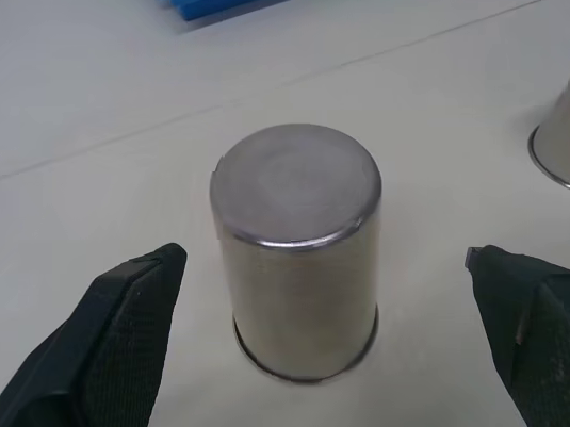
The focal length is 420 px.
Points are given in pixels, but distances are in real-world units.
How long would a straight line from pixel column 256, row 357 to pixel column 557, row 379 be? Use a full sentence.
The 3D distance between pixel column 256, row 357 and pixel column 557, row 379 comes to 11cm.
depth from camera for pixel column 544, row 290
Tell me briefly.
Pixel column 544, row 290 lies at roughly 7cm from the camera.
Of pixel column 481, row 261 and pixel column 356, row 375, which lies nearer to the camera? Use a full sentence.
From the camera's viewpoint, the closer of pixel column 481, row 261 and pixel column 356, row 375 is pixel column 481, row 261.
